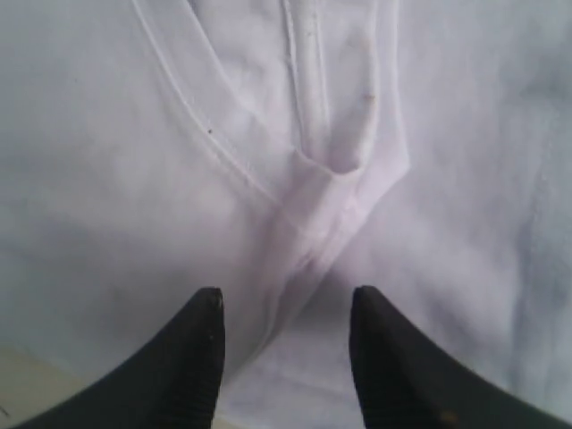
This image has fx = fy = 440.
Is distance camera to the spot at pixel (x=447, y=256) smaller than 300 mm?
yes

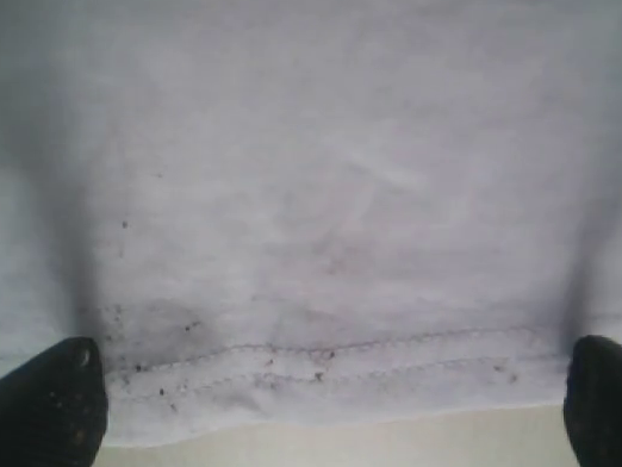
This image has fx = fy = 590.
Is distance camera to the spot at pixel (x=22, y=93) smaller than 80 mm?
no

